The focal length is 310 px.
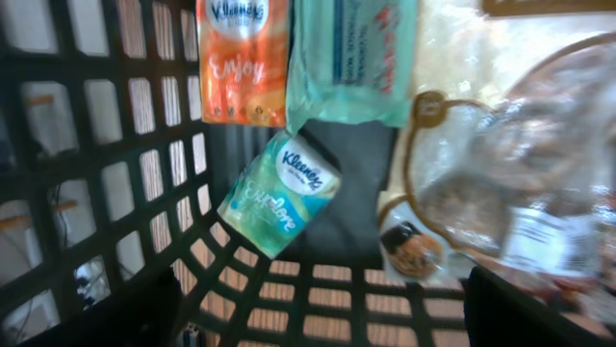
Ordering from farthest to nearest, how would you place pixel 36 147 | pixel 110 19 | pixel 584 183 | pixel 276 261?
pixel 276 261
pixel 584 183
pixel 110 19
pixel 36 147

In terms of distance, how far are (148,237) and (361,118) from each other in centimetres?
13.9

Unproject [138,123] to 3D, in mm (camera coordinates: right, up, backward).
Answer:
(-82, 24, -149)

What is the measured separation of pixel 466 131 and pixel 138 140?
7.14 inches

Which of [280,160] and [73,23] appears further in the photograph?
[280,160]

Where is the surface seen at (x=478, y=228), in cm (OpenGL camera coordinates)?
(10.4, -3.3, -19.1)

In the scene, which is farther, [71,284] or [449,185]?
[449,185]

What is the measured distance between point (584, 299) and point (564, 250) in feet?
0.12

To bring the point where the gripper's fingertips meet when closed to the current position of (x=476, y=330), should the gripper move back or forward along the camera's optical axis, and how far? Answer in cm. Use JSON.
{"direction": "back", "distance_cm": 1.9}

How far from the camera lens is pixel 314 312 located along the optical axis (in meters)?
0.19

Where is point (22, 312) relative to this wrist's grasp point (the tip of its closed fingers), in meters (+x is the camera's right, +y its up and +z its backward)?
(-0.095, -0.013, -0.009)

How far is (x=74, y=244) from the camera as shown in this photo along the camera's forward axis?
12.1 cm

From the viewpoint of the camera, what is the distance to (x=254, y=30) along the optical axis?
175mm

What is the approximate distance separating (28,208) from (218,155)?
0.407 feet

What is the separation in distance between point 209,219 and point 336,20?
0.15 meters

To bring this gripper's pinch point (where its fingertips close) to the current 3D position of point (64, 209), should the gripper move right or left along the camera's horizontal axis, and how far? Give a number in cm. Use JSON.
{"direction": "left", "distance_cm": 9.0}

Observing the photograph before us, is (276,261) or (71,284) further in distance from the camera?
(276,261)

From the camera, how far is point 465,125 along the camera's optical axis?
0.19 metres

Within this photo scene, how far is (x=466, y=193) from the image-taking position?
19.2 cm

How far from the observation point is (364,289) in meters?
0.20

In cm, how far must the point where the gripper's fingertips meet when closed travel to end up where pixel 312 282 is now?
12.1

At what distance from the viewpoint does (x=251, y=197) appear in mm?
204

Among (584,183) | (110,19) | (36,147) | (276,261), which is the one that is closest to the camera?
(36,147)

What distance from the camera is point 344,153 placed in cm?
21.7

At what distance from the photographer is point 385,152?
212 millimetres

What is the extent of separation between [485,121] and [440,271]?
9.7cm

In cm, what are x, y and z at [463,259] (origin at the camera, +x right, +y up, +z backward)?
(9.8, -5.4, -19.7)
